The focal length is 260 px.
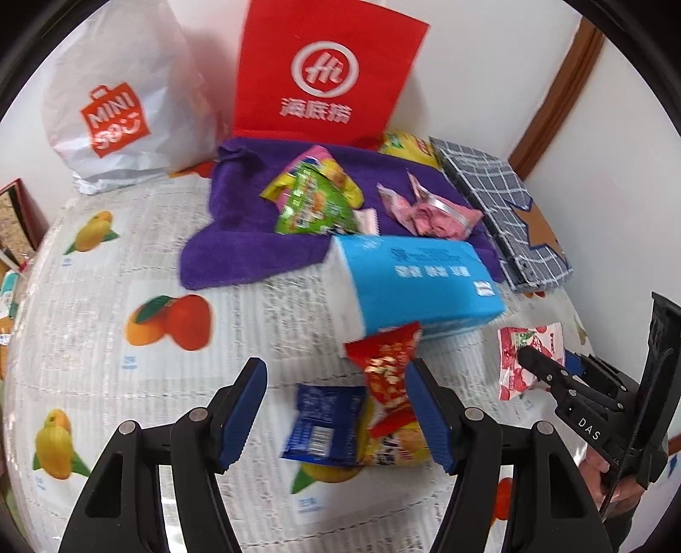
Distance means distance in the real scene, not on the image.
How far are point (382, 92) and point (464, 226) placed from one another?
0.218 meters

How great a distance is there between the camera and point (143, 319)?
178mm

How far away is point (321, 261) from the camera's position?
0.248 metres

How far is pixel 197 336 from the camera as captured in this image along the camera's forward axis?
0.609 feet

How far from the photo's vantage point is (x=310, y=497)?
0.451 feet

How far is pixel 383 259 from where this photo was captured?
195 mm

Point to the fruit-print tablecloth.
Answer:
(107, 298)

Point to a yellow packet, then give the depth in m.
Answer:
(400,449), 0.144 m

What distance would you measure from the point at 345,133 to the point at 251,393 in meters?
0.368

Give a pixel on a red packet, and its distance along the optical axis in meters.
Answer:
(390, 374), 0.155 meters

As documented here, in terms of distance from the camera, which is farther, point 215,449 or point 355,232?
point 355,232

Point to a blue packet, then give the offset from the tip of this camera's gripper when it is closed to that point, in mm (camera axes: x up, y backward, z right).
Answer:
(326, 423), offset (-51, -30, -6)

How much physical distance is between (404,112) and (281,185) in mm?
353

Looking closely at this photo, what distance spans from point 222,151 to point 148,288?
0.203m

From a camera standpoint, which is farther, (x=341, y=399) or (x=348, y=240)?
(x=348, y=240)

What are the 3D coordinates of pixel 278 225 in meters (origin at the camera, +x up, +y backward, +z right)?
(0.067, -0.240, -0.054)

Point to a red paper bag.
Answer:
[324, 77]

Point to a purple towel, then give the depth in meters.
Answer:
[238, 251], 0.203 meters

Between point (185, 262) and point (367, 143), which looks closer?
point (185, 262)

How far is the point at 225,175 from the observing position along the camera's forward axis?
249mm

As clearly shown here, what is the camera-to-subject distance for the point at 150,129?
20.6 cm

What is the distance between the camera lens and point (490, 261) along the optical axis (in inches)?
11.60

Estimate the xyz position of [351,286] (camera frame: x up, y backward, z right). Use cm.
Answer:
(0.6, -17.8, 1.1)
